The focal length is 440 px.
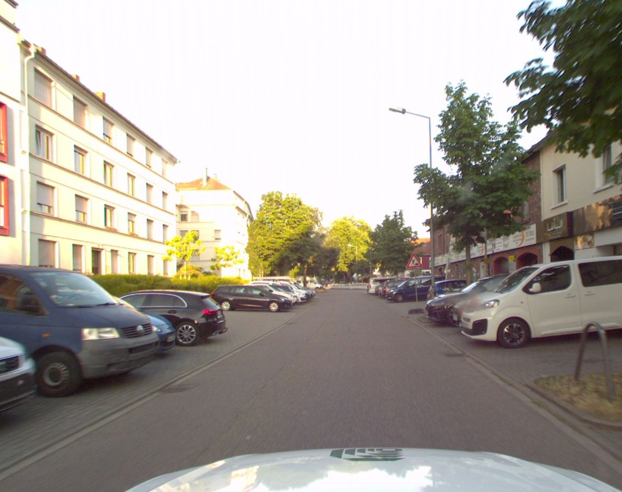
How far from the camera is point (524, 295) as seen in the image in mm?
9363

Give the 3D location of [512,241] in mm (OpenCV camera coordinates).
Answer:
(11957, -288, 24918)

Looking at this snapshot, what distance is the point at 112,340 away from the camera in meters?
6.93

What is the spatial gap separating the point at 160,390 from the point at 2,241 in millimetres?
20182

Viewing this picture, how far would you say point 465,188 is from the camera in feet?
55.4

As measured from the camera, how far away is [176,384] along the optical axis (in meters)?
7.38

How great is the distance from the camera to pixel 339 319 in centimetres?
1840

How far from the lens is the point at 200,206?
71.8 meters

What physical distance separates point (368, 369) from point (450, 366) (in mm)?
1518

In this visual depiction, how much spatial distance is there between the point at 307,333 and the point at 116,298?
6848mm

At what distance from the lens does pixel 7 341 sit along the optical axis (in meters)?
5.51

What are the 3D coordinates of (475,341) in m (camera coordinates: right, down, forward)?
(4.13, 2.35, 10.44)

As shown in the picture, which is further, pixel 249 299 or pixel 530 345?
pixel 249 299

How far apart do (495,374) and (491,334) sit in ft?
8.90

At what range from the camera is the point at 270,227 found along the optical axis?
1527 inches

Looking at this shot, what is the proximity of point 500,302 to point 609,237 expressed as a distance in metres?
8.75

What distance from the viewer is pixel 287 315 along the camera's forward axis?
22.3 m

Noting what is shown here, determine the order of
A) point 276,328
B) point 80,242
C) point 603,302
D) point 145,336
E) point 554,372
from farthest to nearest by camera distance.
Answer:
1. point 80,242
2. point 276,328
3. point 603,302
4. point 145,336
5. point 554,372

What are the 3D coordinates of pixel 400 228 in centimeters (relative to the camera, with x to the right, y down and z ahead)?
(915, -167, 4365)

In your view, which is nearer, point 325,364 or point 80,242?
point 325,364

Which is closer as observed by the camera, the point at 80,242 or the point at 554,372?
the point at 554,372

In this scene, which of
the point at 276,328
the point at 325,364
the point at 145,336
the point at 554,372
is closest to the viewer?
the point at 554,372

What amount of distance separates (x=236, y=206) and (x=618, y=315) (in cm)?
6549
